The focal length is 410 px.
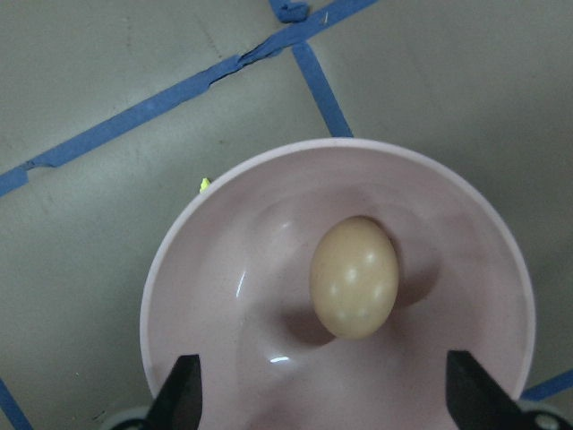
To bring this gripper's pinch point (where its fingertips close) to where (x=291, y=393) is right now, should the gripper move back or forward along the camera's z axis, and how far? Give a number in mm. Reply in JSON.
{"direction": "forward", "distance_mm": 49}

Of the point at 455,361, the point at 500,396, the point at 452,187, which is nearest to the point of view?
the point at 500,396

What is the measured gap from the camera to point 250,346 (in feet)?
0.70

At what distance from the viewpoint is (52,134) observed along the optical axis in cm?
21.2

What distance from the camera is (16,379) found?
0.23 meters

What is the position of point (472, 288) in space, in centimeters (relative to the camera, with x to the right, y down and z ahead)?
(8.1, 3.3, 18.5)

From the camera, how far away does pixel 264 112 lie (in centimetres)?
21.0

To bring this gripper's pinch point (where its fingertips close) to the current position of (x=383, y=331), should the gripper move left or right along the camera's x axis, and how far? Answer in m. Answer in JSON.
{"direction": "right", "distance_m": 0.037}

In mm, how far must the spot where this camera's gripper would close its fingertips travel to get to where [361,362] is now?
62

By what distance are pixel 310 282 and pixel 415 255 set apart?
0.178ft

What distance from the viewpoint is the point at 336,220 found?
0.21 m

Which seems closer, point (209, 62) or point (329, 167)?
point (329, 167)

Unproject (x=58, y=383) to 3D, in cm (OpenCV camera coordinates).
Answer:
(-13.0, 9.5, 23.0)

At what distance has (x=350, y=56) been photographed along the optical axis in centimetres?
20.6

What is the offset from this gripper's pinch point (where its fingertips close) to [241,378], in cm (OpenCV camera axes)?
(-3.6, 2.3, 4.4)

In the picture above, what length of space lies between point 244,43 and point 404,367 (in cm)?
17.9

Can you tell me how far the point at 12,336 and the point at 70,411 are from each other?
0.174ft

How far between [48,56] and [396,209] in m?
0.19

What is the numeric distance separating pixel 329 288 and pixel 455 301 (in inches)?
2.34

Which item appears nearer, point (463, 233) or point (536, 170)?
point (463, 233)

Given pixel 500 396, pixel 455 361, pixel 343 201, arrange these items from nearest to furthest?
pixel 500 396, pixel 455 361, pixel 343 201

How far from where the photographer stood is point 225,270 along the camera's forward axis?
20.6 centimetres

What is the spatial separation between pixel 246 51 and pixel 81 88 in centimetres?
8.5

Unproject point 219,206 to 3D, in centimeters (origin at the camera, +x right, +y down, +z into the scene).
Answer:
(-2.9, -0.3, 17.2)

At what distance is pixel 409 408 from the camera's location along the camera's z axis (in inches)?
7.67

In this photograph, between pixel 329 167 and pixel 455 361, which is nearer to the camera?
pixel 455 361

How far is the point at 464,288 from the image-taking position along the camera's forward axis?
7.43 inches
